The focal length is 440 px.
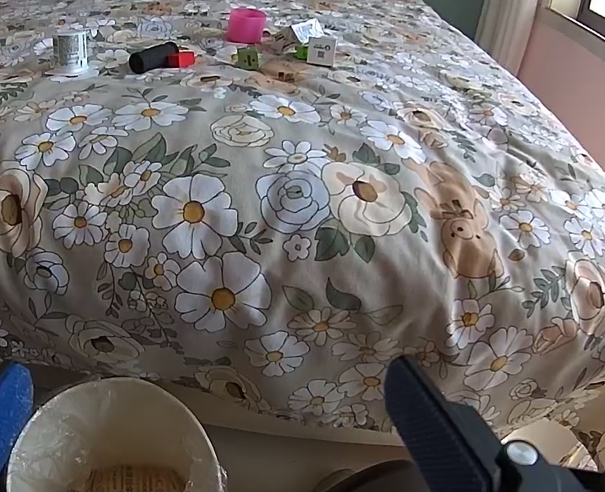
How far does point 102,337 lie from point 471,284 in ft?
1.194

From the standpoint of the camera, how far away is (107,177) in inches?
14.68

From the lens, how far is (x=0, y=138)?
37.6 centimetres

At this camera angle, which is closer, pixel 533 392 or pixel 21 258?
pixel 21 258

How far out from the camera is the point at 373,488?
336mm

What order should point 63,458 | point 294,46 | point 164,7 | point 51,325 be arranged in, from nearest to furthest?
1. point 51,325
2. point 63,458
3. point 294,46
4. point 164,7

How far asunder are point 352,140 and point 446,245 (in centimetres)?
15.5

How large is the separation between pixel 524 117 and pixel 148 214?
0.642 m

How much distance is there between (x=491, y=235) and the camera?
41.5cm

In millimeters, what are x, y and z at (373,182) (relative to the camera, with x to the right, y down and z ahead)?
(70, -60, 420)

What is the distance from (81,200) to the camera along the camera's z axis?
35.8 centimetres

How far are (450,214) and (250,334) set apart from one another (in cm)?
22.4

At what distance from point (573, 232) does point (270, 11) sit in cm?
87.7

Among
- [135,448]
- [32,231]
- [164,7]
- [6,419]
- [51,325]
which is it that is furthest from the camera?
[164,7]

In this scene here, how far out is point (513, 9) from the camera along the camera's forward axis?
5.561 feet

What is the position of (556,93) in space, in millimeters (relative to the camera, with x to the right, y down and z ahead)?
(1138, -634, 1594)

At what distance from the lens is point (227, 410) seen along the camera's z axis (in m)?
0.542

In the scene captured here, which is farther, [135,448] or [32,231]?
[135,448]

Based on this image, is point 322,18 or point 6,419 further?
point 322,18

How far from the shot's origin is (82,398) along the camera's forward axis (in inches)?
18.46

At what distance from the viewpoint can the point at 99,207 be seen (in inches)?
14.20

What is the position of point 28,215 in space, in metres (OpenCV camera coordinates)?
(-0.252, -0.029, 0.349)

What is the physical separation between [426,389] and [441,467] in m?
0.020
